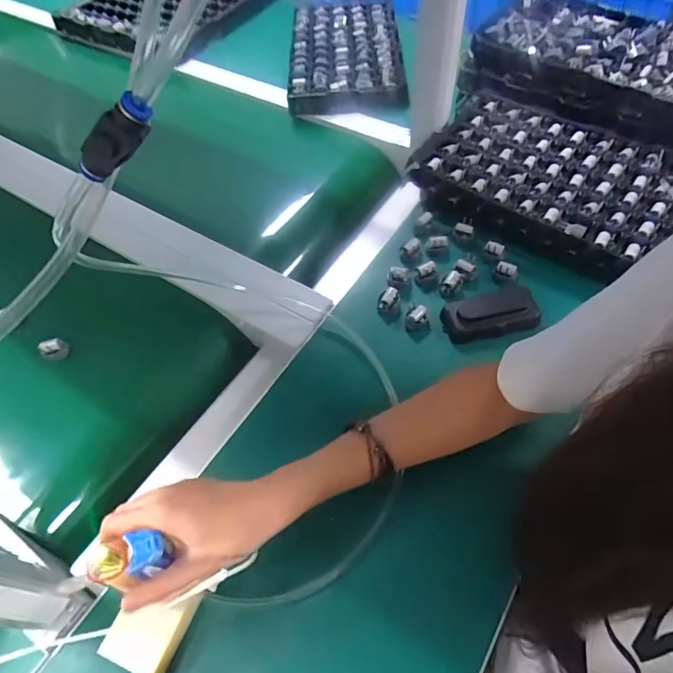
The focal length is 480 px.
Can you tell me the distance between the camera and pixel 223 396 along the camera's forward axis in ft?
1.84

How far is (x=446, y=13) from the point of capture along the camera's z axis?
792 mm

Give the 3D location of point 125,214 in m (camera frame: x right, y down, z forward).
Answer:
(-0.309, -0.180, 0.706)

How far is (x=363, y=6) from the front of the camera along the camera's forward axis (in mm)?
955

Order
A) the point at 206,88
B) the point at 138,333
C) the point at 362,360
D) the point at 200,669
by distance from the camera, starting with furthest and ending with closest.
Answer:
the point at 206,88 > the point at 138,333 > the point at 362,360 > the point at 200,669

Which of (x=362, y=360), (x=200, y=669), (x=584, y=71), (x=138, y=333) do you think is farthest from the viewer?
(x=584, y=71)

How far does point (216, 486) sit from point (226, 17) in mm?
993

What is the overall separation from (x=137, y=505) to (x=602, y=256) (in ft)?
1.77

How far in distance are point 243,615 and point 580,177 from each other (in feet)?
2.02

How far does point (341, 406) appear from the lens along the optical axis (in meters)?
0.53

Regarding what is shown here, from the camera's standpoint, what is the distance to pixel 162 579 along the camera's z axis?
0.35 meters

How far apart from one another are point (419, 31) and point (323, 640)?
94.9cm

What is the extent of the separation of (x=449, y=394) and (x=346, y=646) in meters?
0.23

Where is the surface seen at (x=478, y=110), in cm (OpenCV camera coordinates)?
(20.6, -32.8, 68.5)

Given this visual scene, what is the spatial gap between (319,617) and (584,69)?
77.7 centimetres

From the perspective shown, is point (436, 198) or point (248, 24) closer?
point (436, 198)

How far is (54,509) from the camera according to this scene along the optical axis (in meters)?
0.55

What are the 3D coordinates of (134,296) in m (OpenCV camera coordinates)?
(-0.247, -0.049, 0.591)

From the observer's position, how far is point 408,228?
0.63 meters

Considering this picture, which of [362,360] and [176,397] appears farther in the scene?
[176,397]

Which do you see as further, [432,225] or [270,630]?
[432,225]

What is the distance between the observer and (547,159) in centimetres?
62.8

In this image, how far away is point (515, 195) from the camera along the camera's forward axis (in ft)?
1.96
